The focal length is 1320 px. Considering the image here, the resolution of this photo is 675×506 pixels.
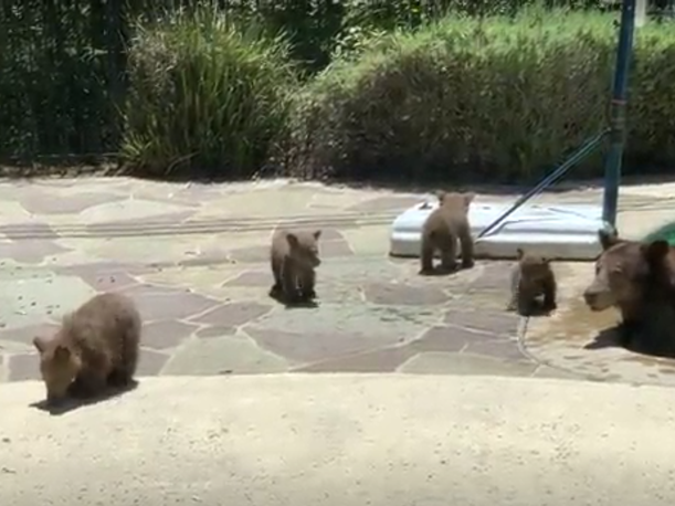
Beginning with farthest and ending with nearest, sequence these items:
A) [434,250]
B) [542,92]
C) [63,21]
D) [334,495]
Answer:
[63,21] > [542,92] > [434,250] > [334,495]

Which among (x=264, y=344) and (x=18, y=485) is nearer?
(x=18, y=485)

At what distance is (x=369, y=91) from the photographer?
1050 cm

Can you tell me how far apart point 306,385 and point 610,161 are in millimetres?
3185

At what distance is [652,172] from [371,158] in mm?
2309

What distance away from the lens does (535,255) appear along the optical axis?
277 inches

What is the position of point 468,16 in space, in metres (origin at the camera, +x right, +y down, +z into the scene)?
(1.15, -2.07, 11.49)

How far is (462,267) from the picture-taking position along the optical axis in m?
7.63

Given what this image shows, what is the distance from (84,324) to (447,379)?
1.46 metres

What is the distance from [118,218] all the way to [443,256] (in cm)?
270

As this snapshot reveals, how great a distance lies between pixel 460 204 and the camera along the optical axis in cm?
779

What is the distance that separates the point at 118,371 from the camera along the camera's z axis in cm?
522

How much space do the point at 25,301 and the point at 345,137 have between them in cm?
419

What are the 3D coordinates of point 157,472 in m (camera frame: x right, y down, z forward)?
(-0.57, 0.69, 4.16)

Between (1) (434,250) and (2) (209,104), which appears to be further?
(2) (209,104)

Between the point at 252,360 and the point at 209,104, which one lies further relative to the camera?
the point at 209,104

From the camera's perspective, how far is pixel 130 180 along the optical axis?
10.8 metres

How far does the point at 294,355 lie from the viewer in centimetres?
600

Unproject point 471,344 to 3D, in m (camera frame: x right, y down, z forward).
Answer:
(0.62, 0.42, 6.14)

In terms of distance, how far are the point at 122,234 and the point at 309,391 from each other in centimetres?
403

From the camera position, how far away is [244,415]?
4603 millimetres

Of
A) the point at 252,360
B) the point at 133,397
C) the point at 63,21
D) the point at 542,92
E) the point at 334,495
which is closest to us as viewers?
the point at 334,495

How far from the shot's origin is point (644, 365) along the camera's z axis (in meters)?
5.53
